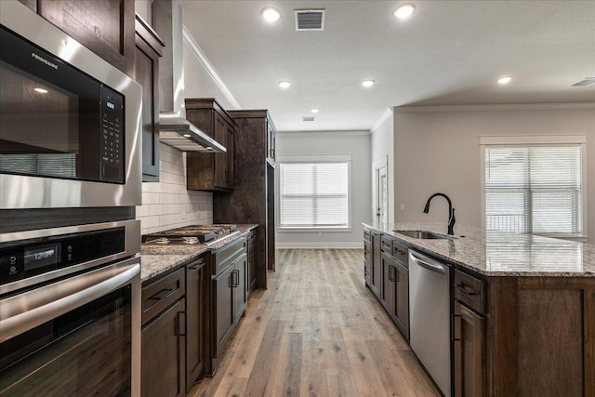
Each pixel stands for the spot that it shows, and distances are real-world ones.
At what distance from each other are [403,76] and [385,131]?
213 centimetres

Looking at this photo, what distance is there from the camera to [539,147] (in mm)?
5711

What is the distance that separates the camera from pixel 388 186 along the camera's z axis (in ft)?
20.6

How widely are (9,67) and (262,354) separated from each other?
247 cm

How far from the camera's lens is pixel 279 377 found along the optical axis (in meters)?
2.22

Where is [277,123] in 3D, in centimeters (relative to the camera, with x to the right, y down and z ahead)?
(-44, -167, 701)

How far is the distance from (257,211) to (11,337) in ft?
12.0

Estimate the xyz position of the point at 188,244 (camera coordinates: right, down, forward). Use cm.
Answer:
(-78, 33, 225)

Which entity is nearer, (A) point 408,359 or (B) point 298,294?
(A) point 408,359

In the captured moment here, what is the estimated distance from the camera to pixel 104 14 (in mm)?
998

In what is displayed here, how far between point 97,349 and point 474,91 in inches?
226

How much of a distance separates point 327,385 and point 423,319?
0.80 metres

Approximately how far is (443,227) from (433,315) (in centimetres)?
203

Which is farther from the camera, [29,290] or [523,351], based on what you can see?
[523,351]

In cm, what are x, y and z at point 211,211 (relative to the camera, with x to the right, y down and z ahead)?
(-115, 17, 422)

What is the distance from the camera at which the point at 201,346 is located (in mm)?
2150

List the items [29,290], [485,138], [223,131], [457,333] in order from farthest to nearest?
[485,138]
[223,131]
[457,333]
[29,290]

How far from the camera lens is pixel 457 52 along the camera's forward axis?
368cm

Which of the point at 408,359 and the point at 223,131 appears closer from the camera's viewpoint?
the point at 408,359

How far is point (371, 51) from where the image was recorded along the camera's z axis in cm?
365

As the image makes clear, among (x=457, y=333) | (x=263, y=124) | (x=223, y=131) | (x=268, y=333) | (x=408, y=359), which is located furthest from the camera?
(x=263, y=124)

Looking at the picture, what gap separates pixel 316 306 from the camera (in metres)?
3.70

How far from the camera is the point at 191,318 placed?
1.94 metres
